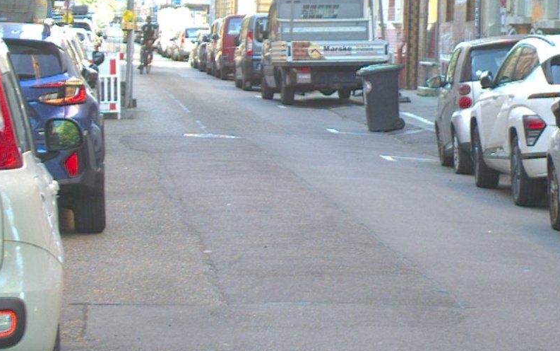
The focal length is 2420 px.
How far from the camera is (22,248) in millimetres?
8555

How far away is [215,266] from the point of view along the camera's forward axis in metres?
15.7

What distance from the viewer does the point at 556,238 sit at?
18931 mm

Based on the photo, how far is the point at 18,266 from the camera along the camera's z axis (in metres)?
8.51

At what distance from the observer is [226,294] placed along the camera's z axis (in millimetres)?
14254
